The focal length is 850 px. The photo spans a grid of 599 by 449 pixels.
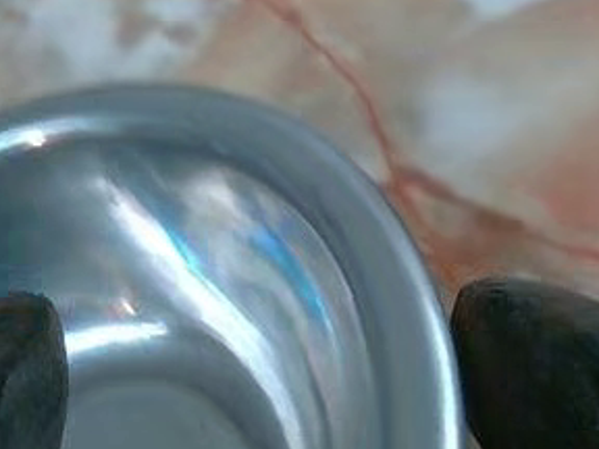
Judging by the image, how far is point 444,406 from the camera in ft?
0.294

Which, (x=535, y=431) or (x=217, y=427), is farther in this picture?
(x=217, y=427)

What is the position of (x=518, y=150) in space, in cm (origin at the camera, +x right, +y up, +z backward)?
(3.6, 1.2, -15.0)

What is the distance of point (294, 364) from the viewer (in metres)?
0.127

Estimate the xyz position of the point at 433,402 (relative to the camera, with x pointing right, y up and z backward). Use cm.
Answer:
(1.4, -1.9, -9.0)

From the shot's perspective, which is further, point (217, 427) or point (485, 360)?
point (217, 427)

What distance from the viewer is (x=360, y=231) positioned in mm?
110

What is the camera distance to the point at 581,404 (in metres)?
0.076

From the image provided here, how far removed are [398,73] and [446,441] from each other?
0.097 m

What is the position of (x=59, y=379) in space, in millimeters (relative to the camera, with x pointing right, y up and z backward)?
(-31, -20, -104)

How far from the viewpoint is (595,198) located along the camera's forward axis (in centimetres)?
14.0

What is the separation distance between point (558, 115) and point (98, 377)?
0.090 meters

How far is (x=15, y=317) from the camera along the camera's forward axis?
0.093 m

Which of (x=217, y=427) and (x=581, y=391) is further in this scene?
(x=217, y=427)

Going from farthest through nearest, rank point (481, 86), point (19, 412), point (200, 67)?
point (200, 67)
point (481, 86)
point (19, 412)

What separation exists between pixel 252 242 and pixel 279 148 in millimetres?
16

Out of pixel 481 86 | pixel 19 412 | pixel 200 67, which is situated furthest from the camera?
pixel 200 67

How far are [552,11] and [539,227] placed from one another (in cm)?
4.9

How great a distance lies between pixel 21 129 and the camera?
135 mm

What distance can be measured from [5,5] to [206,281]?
13.8 centimetres

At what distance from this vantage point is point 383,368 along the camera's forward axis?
0.096m

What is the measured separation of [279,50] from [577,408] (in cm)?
12.3

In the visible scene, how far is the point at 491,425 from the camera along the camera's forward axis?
98mm
